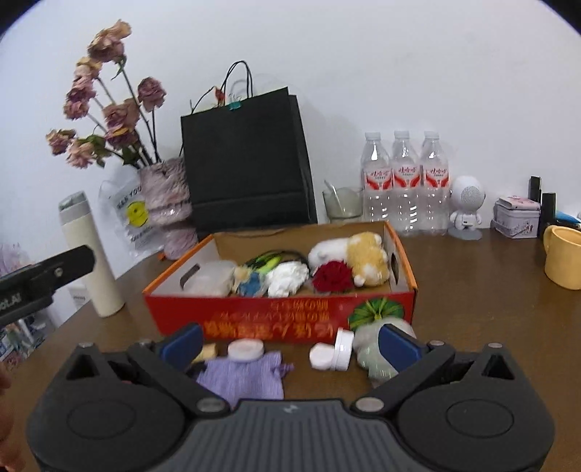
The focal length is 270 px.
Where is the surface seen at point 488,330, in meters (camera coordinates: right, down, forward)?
(0.234, 0.082, 0.254)

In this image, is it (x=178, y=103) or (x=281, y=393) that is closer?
(x=281, y=393)

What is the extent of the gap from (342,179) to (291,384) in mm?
459

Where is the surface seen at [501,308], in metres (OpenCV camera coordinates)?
(0.282, 0.063, 0.279)

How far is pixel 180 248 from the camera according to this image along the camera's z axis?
0.61 metres

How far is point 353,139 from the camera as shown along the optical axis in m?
0.53

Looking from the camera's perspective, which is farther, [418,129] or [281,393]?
[418,129]

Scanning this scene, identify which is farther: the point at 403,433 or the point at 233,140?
the point at 233,140

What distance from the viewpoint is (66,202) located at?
1.068 feet

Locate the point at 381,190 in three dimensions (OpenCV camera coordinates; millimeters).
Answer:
(179, -144, 512)

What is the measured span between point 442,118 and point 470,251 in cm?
29.0

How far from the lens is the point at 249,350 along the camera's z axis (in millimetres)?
283

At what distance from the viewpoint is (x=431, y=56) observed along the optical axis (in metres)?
0.40

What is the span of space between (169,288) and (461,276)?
0.45 meters

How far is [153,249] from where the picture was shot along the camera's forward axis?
2.306 feet

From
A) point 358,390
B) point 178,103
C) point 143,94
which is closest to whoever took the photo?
point 358,390

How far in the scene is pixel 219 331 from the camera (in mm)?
309

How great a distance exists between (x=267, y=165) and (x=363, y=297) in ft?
1.10

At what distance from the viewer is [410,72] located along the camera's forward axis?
1.399 ft

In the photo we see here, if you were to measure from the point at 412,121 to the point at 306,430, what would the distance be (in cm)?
60.0

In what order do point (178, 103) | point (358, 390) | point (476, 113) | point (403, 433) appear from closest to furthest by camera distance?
point (403, 433) < point (358, 390) < point (476, 113) < point (178, 103)

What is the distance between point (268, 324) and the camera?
0.29 meters

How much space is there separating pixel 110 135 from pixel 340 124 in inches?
18.99
